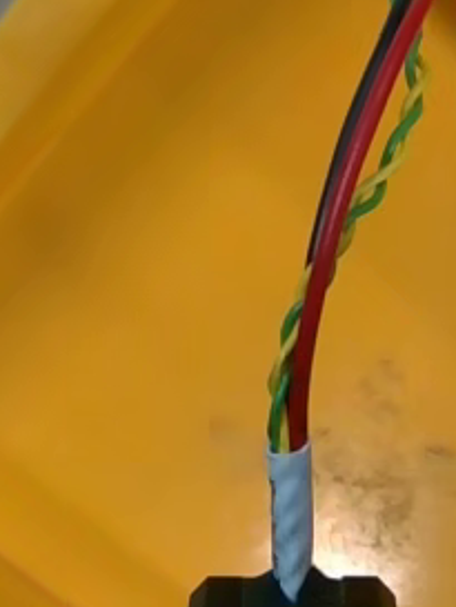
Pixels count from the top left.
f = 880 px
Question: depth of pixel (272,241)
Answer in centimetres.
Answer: About 27.0 centimetres.

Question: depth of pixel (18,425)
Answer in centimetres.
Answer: About 32.2 centimetres.

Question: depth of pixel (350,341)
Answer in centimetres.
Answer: About 28.2 centimetres.

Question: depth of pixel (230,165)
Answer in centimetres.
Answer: About 26.1 centimetres.

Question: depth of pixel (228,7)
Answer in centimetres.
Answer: About 23.9 centimetres.

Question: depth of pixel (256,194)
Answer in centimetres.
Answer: About 26.4 centimetres.

